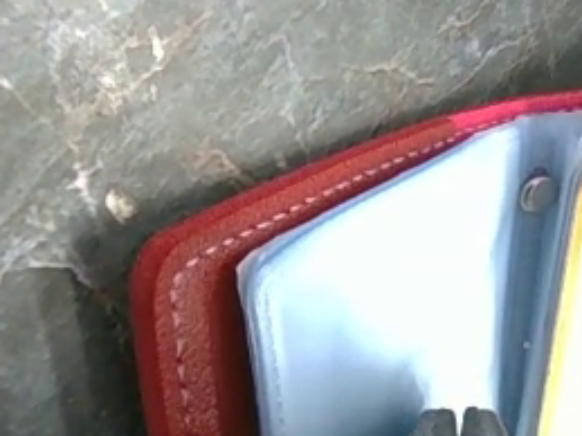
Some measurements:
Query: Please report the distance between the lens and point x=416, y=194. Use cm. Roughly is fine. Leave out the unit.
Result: 13
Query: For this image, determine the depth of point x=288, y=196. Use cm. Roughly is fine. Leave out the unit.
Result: 11
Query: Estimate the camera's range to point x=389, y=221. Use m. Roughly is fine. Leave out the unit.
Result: 0.12
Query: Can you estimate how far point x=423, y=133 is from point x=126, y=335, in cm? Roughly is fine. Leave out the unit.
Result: 5
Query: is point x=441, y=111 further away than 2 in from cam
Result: yes
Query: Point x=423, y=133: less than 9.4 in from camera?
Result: yes
